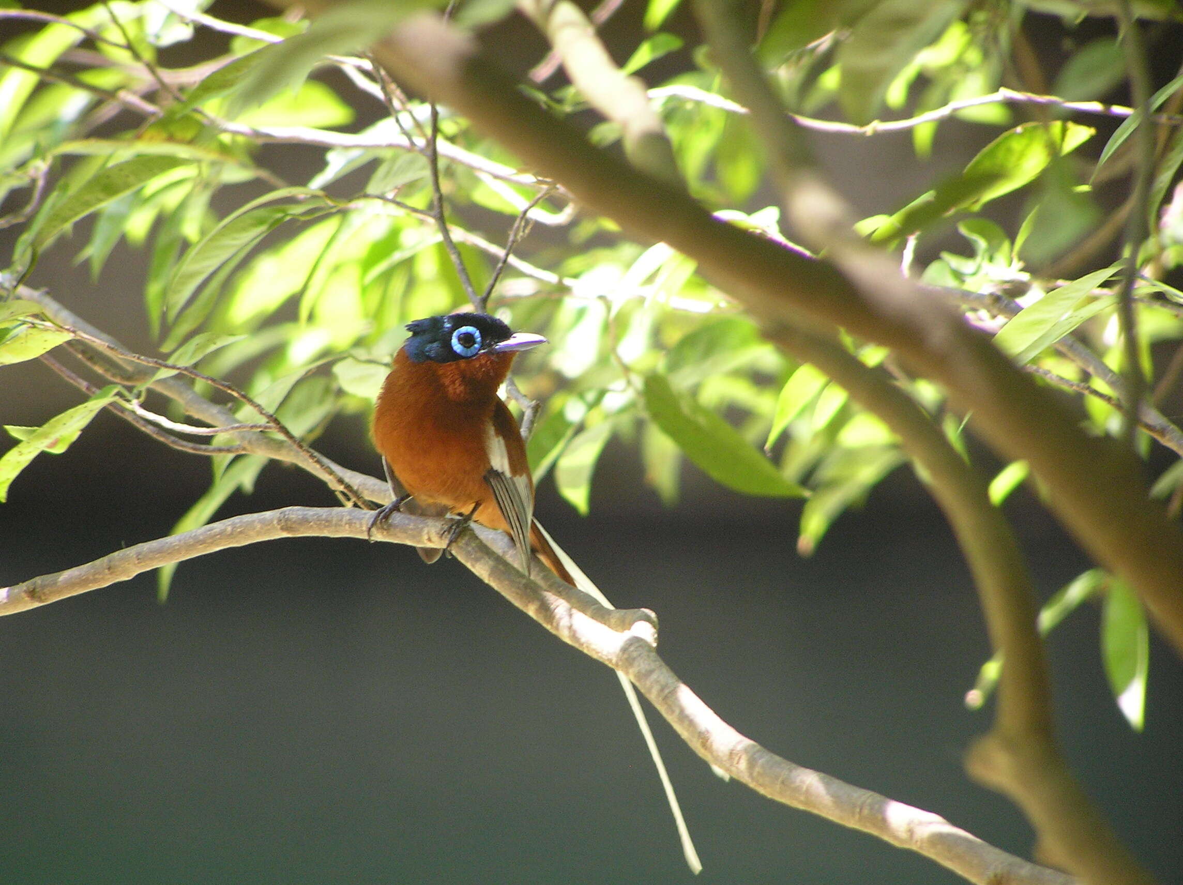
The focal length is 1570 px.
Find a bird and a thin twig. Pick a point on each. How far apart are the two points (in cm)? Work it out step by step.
Bird: at (474, 459), depth ≈ 52.7 cm
Thin twig: at (227, 391), depth ≈ 39.2 cm
Offset in the image plane ≈ 5.5 cm
Depth offset = 52.7 − 39.2 = 13.5 cm
Total distance = √(offset in the image plane² + depth offset²) = √(5.5² + 13.5²) = 14.6 cm
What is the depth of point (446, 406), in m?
0.534
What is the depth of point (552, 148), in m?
0.227
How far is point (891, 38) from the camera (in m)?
0.275
